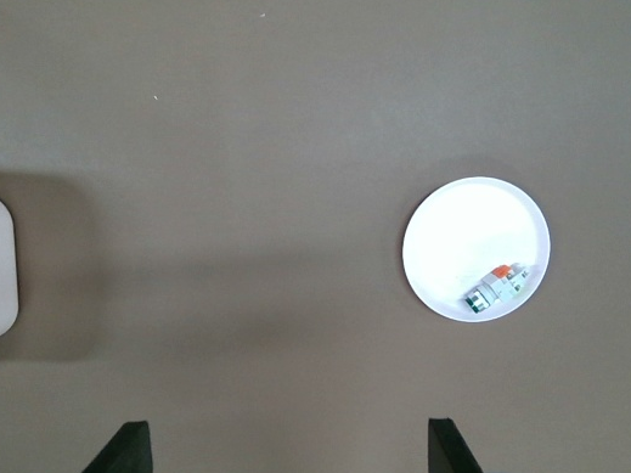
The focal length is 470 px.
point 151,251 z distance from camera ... 624 mm
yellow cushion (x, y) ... can't see any yellow cushion
